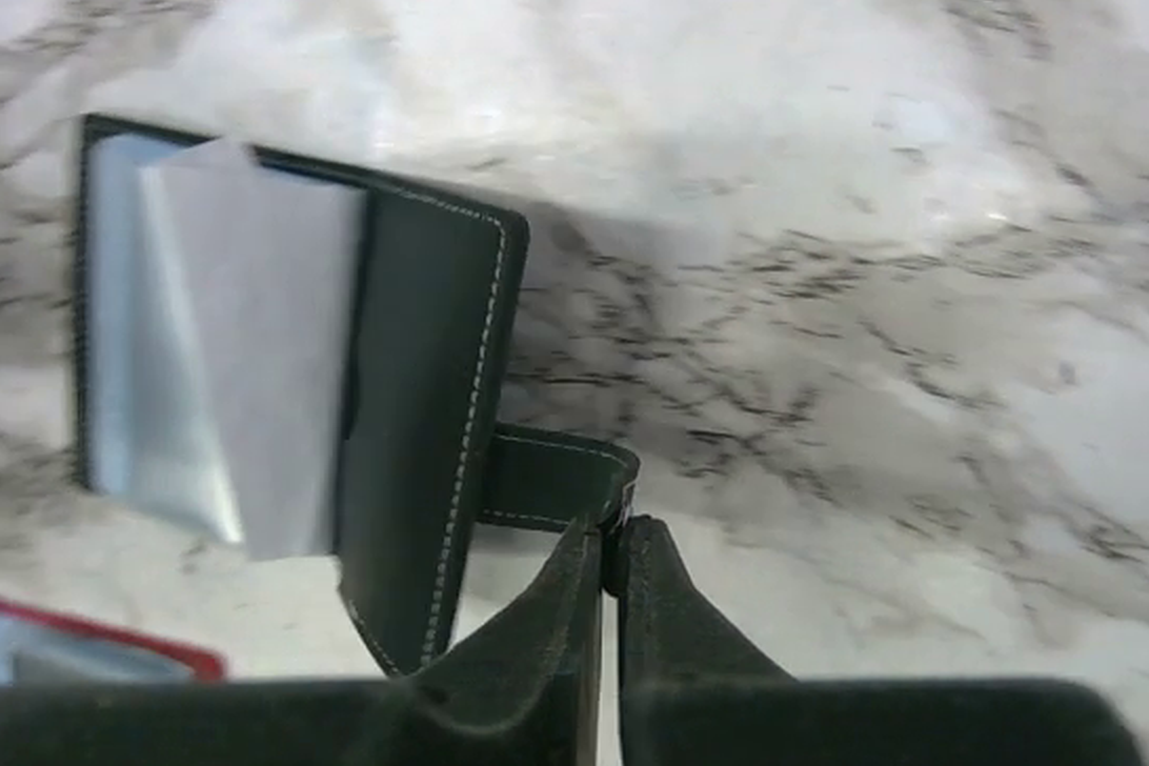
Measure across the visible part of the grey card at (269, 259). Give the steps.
Real span ≈ 8.4 cm
Opposite edges: (234, 144), (335, 474)
Apparent span = sqrt((335 - 234)^2 + (474 - 144)^2) = 345 px
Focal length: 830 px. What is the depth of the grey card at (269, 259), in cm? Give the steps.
Distance = focal length * real span / apparent span = 830 * 8.4 / 345 = 20.2 cm
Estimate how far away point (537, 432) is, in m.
0.190
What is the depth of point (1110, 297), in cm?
17.1
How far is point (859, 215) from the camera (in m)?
0.178
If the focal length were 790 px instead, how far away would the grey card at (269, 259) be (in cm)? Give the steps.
Distance = focal length * real span / apparent span = 790 * 8.4 / 345 = 19.2 cm
